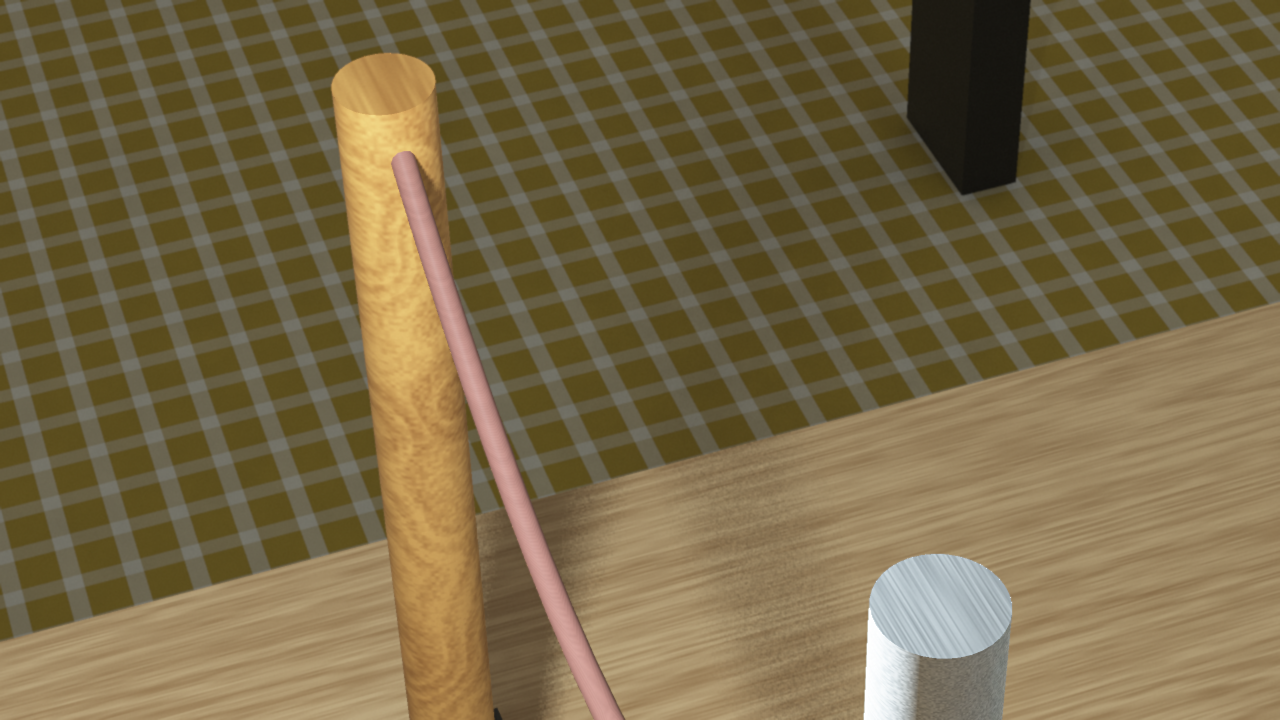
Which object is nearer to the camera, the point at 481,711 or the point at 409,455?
the point at 409,455

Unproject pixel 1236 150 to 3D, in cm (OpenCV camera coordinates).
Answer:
(47.1, -16.6, 221.0)

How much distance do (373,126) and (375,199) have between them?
0.066ft

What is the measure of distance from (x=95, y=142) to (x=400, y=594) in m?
1.625

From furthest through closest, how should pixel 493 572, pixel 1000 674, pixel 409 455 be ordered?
pixel 493 572 > pixel 409 455 > pixel 1000 674

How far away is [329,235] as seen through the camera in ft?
7.088

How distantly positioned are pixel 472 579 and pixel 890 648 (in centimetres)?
36.0

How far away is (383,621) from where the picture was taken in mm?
869

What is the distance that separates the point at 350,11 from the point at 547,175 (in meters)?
0.288

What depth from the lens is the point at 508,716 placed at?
0.839 m

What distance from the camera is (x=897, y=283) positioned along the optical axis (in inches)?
82.73

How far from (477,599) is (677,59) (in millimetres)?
1652

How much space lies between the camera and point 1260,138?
2.220 m

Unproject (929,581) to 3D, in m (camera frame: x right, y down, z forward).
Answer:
(0.036, 0.027, 0.346)

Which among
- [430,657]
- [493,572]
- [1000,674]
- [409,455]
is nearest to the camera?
[1000,674]

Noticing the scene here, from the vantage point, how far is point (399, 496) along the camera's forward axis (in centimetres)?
66.6

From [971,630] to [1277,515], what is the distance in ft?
1.894

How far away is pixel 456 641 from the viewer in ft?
2.297

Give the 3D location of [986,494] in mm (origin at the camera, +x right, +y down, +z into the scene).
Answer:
(112, 43, 903)

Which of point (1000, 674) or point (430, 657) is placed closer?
point (1000, 674)

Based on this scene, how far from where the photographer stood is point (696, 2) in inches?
93.66

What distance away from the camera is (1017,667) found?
33.39 inches

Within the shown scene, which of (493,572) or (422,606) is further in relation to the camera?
(493,572)
